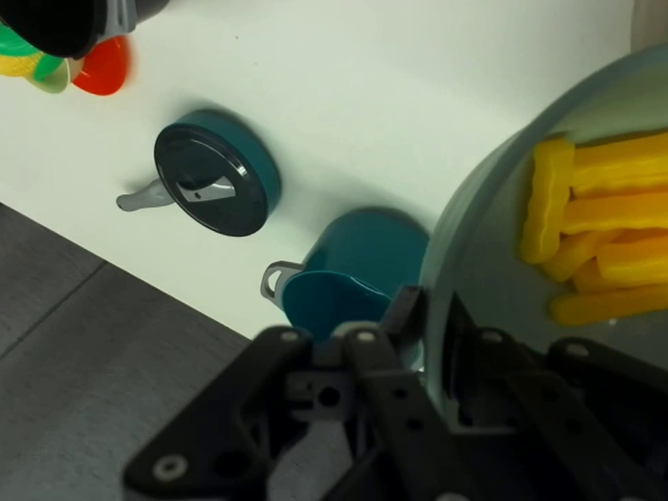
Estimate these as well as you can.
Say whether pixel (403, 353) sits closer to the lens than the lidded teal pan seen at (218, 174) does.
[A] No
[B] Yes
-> B
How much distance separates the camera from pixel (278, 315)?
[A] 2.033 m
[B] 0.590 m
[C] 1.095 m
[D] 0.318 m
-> B
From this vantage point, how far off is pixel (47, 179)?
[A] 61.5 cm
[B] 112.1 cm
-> A
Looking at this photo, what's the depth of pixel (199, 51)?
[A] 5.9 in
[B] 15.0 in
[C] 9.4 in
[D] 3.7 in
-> B
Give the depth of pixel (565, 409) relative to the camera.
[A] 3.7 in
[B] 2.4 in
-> A
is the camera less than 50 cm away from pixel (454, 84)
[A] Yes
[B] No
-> A
